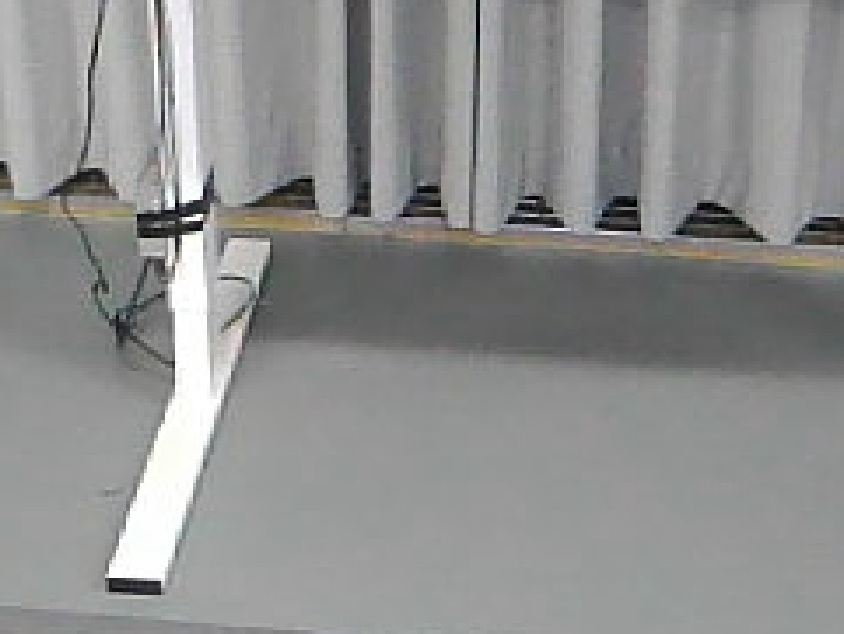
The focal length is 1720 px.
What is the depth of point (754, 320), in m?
2.316
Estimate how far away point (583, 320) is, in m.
2.296
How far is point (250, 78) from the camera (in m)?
2.400
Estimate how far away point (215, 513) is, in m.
1.963
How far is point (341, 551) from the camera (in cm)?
190.4
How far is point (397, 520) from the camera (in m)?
1.944
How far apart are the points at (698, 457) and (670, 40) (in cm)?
55.1
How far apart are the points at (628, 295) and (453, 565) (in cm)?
56.4
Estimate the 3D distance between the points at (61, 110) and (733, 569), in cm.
114.4
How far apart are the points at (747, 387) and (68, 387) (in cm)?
85.6
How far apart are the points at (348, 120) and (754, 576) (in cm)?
83.8
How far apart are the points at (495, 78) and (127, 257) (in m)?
0.603
